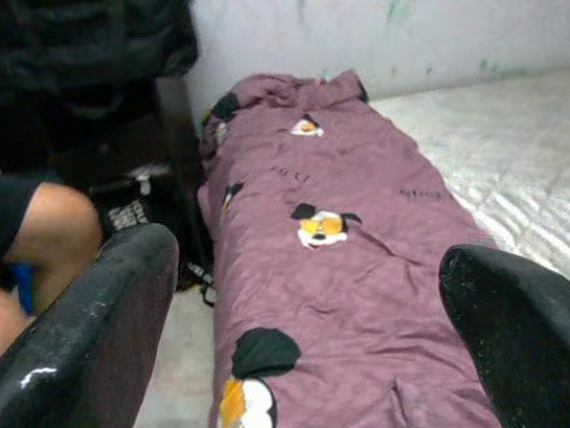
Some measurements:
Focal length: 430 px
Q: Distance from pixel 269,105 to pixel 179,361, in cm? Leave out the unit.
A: 74.3
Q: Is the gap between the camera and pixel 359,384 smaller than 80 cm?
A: Yep.
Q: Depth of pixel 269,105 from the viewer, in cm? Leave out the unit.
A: 124.6
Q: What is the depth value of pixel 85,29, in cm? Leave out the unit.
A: 85.2
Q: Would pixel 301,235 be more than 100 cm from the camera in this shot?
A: Nope.
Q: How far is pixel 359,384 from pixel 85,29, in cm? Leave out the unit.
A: 83.3
